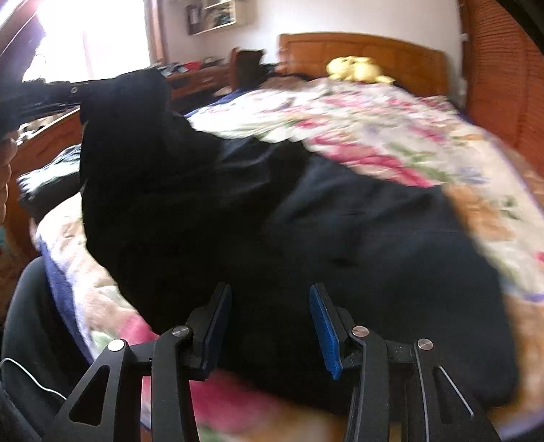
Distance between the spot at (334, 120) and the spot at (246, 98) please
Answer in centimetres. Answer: Straight line: 68.4 centimetres.
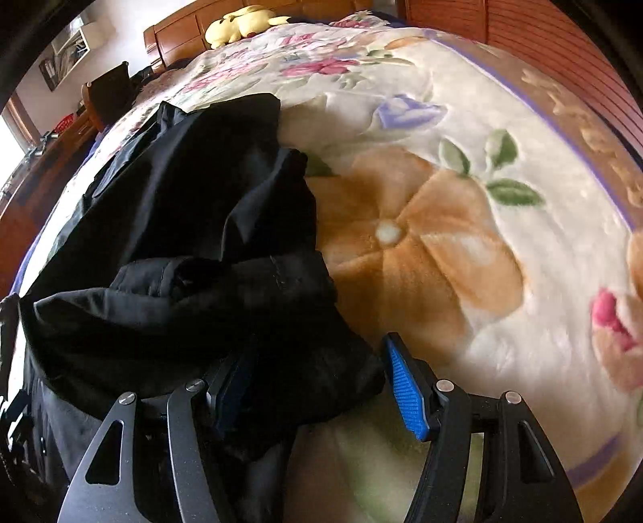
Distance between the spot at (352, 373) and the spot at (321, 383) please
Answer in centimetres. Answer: Straight line: 1.5 centimetres.
